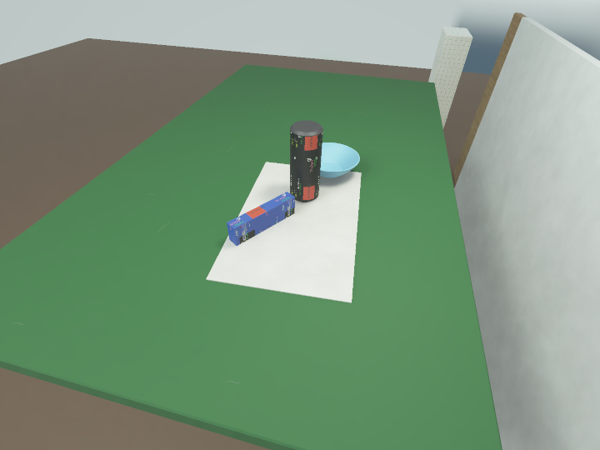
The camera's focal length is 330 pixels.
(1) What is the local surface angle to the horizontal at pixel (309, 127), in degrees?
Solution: 1°
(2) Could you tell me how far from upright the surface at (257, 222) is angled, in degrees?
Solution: 0°
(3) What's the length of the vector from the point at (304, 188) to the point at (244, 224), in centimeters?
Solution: 13 centimetres
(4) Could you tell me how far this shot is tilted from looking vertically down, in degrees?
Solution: 49°
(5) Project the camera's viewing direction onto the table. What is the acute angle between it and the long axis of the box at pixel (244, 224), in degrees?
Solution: 46°
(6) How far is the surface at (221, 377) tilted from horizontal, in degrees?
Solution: 0°
